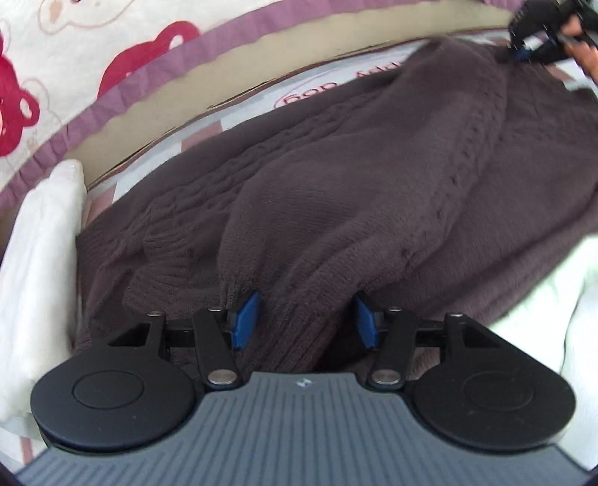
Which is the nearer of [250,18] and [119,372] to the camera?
[119,372]

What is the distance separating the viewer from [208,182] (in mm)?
263

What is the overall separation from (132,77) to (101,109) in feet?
0.252

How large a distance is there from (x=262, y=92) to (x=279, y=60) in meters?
0.061

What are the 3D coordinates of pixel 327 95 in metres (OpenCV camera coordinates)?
(0.027, -0.168, 0.286)

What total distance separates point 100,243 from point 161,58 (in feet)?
0.900

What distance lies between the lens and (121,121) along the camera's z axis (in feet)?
1.166

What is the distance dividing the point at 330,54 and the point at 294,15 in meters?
0.090

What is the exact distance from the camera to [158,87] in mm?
338

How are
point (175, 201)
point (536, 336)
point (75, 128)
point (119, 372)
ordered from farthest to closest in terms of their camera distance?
1. point (75, 128)
2. point (175, 201)
3. point (536, 336)
4. point (119, 372)

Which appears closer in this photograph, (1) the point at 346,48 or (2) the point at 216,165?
(2) the point at 216,165

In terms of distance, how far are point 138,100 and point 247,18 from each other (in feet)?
0.683

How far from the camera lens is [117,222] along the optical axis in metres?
0.280

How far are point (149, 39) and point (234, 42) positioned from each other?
5.11 inches

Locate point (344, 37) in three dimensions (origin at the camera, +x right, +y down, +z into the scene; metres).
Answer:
(0.064, -0.324, 0.350)

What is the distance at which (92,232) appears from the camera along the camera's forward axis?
287 mm

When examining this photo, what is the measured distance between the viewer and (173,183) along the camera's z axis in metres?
0.276

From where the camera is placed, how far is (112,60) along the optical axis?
0.891 ft

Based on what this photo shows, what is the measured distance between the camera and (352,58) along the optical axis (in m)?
0.385

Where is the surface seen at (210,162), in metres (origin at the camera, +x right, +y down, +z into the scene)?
(-0.098, -0.086, 0.277)

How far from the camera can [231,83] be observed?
0.375m

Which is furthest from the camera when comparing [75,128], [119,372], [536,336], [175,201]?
[75,128]
